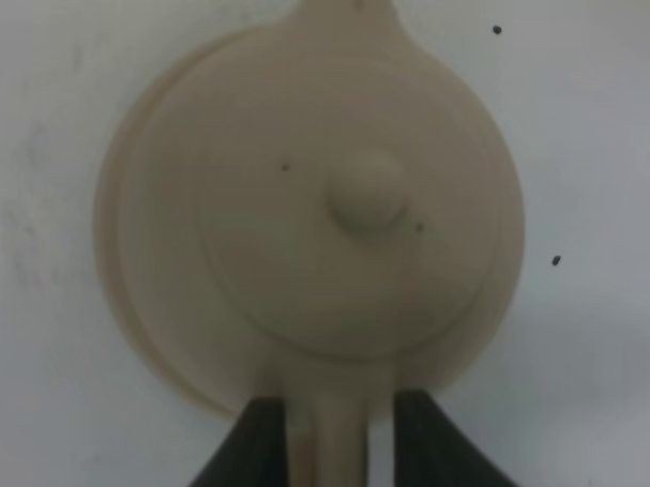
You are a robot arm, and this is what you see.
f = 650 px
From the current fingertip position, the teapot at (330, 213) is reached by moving 0.1 inches right, 1.0 inches up and 1.8 inches forward.
